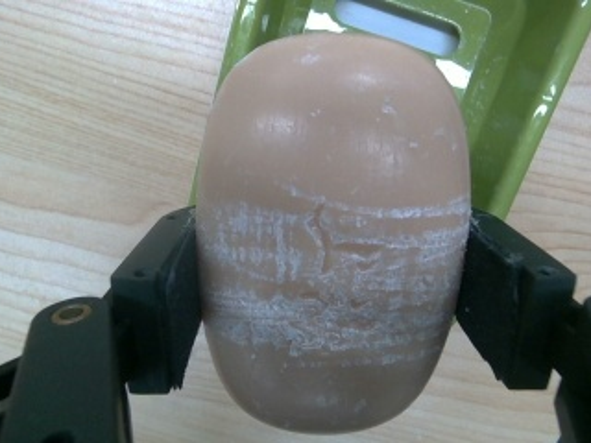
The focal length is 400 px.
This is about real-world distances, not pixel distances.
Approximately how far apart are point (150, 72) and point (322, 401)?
0.396 ft

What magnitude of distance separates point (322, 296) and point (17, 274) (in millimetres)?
149

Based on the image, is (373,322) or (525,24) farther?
(525,24)

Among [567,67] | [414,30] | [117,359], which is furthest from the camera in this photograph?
[414,30]

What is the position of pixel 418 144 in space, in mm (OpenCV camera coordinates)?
(21, -13, 69)

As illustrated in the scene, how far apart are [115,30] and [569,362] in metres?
0.157

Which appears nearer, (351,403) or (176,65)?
(351,403)

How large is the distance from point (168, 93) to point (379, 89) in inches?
3.89

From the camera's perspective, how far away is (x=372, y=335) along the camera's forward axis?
0.250 ft

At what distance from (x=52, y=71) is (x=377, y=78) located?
129mm

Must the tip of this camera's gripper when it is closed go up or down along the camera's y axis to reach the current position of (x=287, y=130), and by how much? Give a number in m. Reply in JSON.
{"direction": "up", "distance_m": 0.021}

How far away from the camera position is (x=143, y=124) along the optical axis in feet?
0.476

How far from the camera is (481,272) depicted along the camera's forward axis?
0.271 feet

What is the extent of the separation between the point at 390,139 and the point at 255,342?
4.5 cm

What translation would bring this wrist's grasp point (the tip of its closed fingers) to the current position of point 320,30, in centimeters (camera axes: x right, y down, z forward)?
(-0.2, -7.1, 2.2)

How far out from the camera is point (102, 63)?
0.461ft

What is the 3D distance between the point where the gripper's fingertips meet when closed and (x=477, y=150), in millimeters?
63

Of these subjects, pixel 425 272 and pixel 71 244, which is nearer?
pixel 425 272

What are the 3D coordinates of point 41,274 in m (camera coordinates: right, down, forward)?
(-0.103, 0.021, 0.164)

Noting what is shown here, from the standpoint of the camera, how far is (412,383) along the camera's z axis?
0.081 meters

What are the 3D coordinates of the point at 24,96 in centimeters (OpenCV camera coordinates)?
(-9.7, -4.5, 14.5)

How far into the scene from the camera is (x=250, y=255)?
0.073 metres

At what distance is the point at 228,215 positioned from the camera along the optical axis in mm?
73

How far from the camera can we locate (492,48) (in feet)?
0.426

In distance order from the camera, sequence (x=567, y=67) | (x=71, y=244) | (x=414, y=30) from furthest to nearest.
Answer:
(x=71, y=244) > (x=414, y=30) > (x=567, y=67)

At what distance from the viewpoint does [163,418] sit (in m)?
0.185

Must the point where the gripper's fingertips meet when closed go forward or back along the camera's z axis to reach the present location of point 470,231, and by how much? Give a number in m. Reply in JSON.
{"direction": "back", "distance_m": 0.025}
